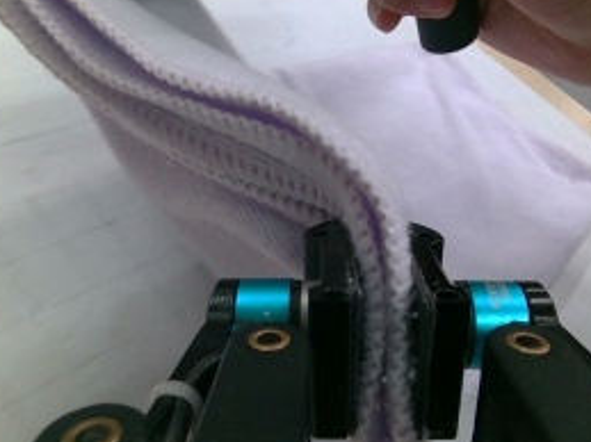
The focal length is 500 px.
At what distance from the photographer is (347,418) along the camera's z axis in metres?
0.080

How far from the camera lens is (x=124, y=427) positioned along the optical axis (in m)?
0.057

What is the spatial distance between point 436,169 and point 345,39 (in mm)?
137

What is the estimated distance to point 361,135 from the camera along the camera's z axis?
0.987ft

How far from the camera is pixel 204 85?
9.4cm

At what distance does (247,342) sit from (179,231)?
14.7 cm

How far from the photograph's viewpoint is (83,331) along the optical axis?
171 mm

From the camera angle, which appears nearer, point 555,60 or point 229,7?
point 555,60

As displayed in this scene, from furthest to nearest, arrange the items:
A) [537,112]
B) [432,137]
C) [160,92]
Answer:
[537,112] > [432,137] > [160,92]

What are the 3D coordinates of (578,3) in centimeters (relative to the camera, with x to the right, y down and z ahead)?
(8.2, -6.3, 14.1)

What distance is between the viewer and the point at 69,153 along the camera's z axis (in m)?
0.220

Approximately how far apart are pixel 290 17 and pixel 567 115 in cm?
28.5

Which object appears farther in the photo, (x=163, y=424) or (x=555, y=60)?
(x=555, y=60)

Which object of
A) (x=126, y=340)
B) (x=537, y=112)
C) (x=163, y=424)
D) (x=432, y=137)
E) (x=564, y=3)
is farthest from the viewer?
(x=537, y=112)

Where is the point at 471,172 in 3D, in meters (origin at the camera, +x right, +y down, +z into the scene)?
(0.114, -0.032, 0.315)

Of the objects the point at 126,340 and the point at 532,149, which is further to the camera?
the point at 532,149

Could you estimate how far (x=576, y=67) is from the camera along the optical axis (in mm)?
172

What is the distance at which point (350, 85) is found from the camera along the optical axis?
33.5 cm

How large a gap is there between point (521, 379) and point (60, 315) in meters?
0.156

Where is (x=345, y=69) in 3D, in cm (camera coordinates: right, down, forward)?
(3.5, -10.6, 34.8)

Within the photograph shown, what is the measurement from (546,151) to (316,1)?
215mm

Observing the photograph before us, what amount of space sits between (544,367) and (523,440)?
0.41 inches

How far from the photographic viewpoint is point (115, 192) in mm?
214
